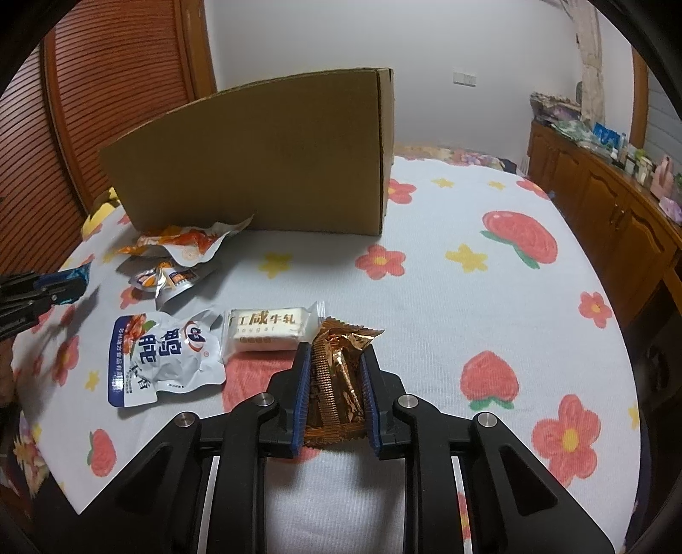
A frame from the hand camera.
<question>How far into the scene is the spot at pixel (467, 202), counting from the camera?</question>
<answer>about 22.8 centimetres</answer>
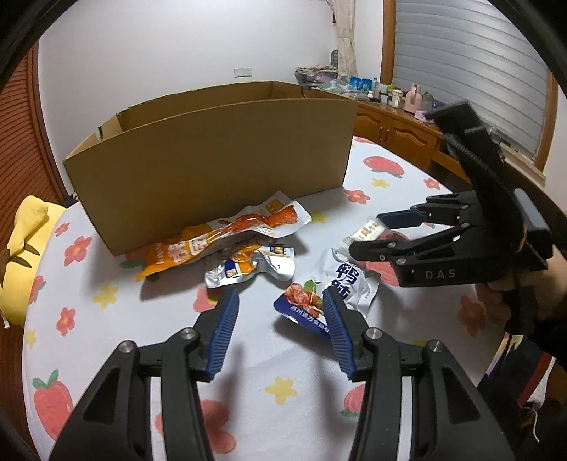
<question>How far into the scene is the spot at pixel (342, 71), counting from the camera?</question>
<answer>about 156.2 centimetres</answer>
